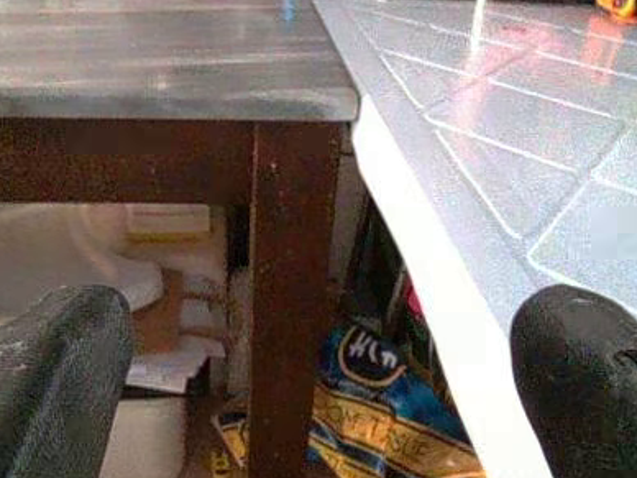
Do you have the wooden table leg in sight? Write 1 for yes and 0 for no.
1
